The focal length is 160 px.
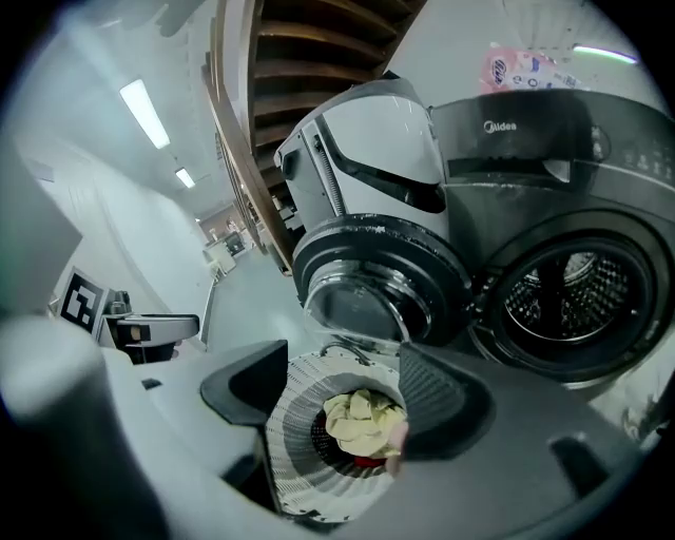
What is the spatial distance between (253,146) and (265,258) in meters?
2.134

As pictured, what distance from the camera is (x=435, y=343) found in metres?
0.319

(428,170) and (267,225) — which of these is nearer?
(428,170)

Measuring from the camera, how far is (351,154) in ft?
1.425

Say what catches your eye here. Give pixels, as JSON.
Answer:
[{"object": "cloth", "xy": [364, 417]}]

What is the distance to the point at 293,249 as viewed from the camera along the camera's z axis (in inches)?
55.82

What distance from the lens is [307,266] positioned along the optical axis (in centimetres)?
36.4

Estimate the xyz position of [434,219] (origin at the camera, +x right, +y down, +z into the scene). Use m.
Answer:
(0.296, -0.153, 0.469)

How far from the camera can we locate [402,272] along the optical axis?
0.879 ft

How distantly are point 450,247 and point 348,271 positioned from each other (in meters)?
0.187

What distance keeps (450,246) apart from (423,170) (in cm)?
30.8

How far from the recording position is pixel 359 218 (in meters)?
0.269

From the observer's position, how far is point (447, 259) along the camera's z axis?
234 mm

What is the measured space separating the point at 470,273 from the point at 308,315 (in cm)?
35.2

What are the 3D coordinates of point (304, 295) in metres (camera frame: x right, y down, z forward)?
(-0.116, 0.086, 0.450)

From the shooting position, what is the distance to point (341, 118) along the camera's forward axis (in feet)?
1.234

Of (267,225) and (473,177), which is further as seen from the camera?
(267,225)
